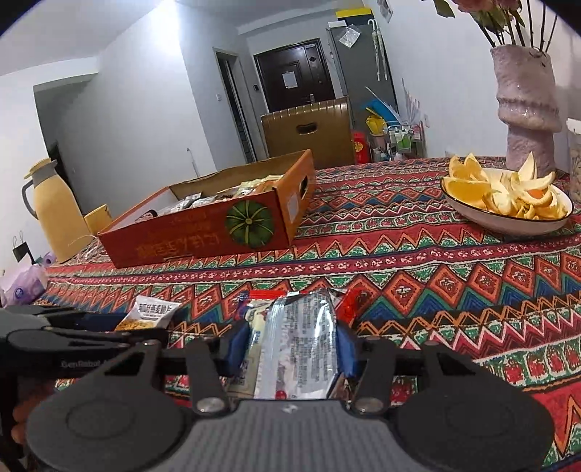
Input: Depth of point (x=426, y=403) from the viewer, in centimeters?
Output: approximately 5.2 cm
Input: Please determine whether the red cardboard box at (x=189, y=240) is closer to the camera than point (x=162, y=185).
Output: yes
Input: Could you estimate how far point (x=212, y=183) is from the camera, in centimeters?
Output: approximately 52.3 cm
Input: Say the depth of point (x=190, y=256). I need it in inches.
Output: approximately 13.5 in
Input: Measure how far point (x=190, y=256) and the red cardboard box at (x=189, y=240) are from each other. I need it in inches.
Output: approximately 1.0 in
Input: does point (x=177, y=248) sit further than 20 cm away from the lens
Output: yes
